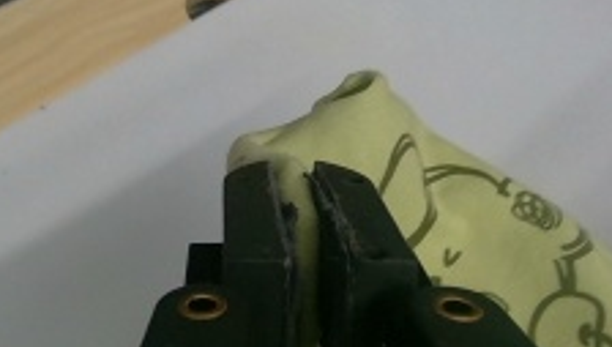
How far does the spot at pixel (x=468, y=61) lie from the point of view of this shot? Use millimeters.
Maybe 410mm.
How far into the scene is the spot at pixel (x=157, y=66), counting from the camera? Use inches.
14.0in.
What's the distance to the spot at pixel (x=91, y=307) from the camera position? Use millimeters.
That's 280mm.
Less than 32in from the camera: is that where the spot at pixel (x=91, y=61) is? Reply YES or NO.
YES
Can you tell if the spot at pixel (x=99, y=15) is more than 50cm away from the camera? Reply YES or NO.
NO
